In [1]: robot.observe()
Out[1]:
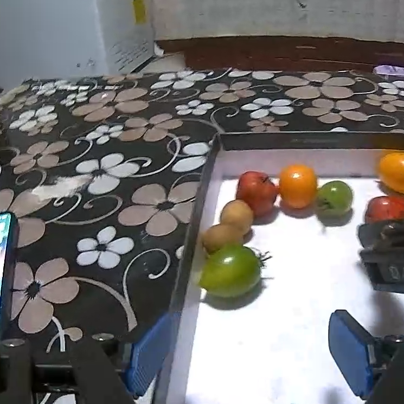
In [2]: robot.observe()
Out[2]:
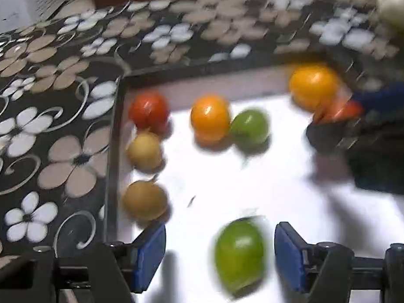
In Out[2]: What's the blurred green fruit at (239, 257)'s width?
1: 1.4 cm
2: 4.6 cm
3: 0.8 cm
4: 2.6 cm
4: 2.6 cm
